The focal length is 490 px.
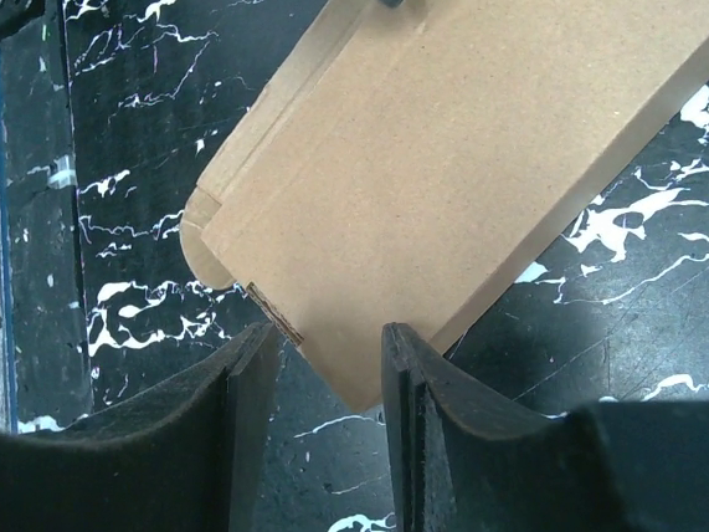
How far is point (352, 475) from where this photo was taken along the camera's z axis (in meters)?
0.208

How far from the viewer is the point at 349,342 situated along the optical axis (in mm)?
159

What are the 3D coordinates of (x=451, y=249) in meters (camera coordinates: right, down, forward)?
(0.030, -0.005, 0.150)

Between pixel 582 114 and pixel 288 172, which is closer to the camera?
pixel 582 114

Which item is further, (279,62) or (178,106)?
(178,106)

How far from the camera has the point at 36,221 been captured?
12.37 inches

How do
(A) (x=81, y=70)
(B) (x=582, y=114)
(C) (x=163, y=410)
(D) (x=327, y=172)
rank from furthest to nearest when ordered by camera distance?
(A) (x=81, y=70) > (D) (x=327, y=172) > (B) (x=582, y=114) > (C) (x=163, y=410)

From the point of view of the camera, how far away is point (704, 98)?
6.81 inches

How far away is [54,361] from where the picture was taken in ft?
0.964

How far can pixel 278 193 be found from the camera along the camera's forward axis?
17.7 centimetres

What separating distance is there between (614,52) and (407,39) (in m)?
0.063

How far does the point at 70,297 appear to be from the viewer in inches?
11.58

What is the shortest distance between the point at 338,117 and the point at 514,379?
118mm

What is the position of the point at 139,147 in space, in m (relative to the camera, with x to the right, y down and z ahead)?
(-0.124, -0.068, 0.282)

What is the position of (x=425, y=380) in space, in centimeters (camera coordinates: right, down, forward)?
(1.4, 2.3, 9.6)

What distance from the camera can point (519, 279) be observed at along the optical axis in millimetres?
191

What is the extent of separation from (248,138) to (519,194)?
0.131m

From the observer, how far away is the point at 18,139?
33.2 cm

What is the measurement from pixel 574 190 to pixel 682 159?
62 mm

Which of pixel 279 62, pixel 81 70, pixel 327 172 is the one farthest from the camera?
pixel 81 70

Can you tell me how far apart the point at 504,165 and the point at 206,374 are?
102 millimetres

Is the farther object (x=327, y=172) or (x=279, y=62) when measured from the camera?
(x=279, y=62)

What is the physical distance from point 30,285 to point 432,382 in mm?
311
